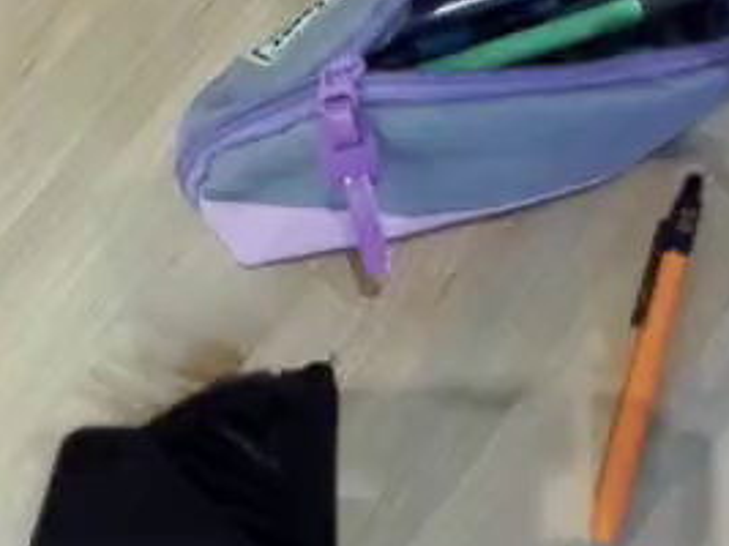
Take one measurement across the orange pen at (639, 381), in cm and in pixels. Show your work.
Physical size ~ 14.8 cm
Edges: (602, 545), (687, 175)
Size in the image = sqrt((687 - 602)**2 + (545 - 175)**2) = 380 px
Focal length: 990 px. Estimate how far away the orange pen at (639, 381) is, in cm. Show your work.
Distance from the camera = focal length * physical size / size in the image = 990 * 14.8 / 380 = 38.6 cm
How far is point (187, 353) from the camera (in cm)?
38.3
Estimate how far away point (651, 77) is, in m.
0.31
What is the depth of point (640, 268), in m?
0.39
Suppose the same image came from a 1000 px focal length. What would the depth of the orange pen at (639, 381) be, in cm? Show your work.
Distance from the camera = focal length * physical size / size in the image = 1000 * 14.8 / 380 = 38.9 cm
